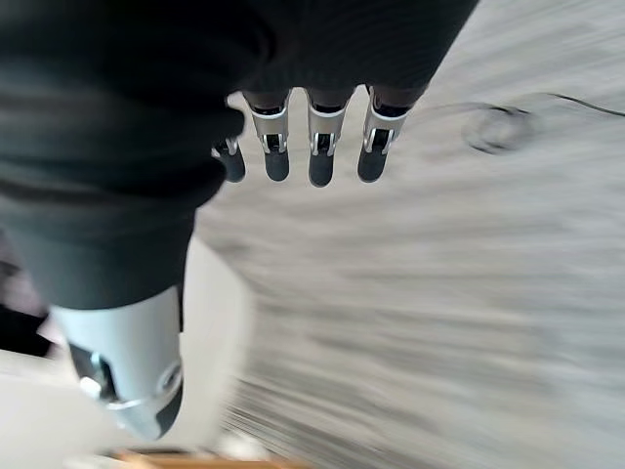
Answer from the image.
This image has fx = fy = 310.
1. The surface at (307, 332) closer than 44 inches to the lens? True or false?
True
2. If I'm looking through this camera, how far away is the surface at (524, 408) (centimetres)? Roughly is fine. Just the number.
51
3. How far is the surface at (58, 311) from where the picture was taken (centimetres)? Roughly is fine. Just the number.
6
